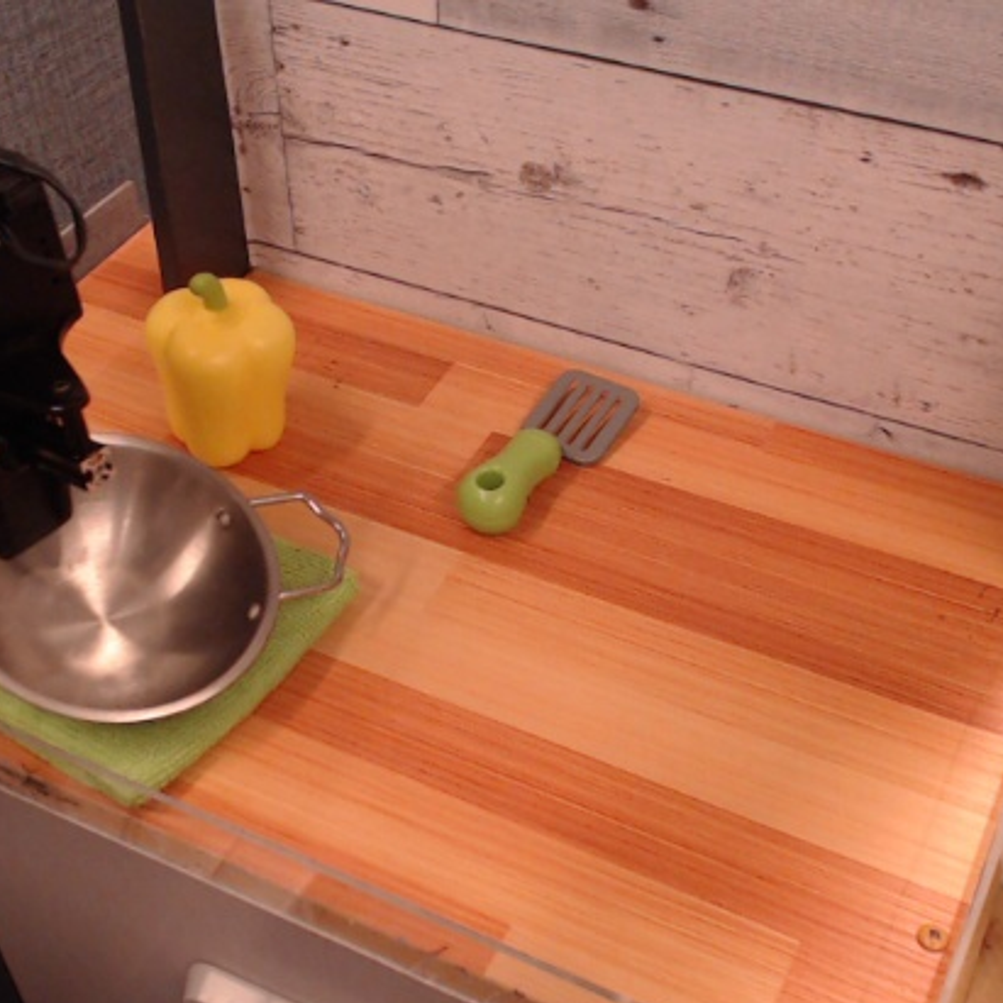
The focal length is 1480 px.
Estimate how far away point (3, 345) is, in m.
0.412
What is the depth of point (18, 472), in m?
0.424
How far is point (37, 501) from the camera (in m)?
0.445
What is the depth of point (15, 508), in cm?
43.9
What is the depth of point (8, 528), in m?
0.433
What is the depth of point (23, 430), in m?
0.413
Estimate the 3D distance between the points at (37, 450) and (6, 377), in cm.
2.1
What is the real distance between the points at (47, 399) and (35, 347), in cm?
2.9
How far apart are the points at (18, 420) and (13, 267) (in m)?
0.042
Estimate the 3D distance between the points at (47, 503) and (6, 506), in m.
0.023
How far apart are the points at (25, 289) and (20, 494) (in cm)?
6.2
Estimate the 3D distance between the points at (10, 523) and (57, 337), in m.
0.056
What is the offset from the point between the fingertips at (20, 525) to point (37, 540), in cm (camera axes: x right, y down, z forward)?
0.7, 0.5, -0.7
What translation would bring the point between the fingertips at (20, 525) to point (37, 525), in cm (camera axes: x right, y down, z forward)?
0.8, 0.0, -0.9
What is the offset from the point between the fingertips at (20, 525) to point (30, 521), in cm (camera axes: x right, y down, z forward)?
0.7, -0.1, -1.2
